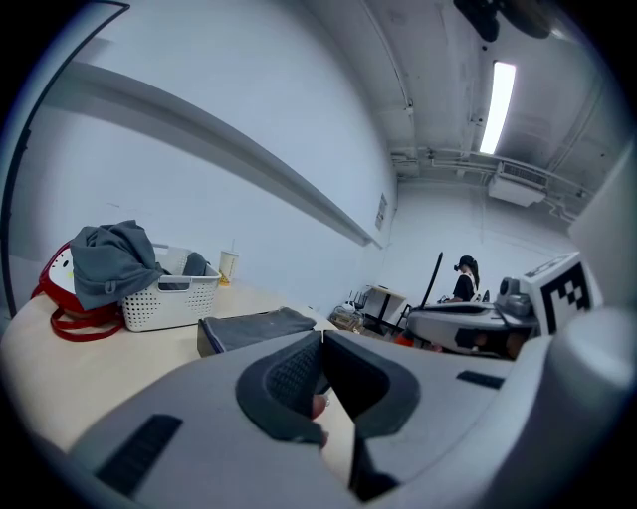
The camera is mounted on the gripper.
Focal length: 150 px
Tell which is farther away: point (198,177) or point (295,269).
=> point (295,269)
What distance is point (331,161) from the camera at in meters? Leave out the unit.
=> 1.122
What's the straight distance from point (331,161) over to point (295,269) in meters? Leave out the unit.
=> 0.977
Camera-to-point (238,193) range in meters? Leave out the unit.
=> 0.780
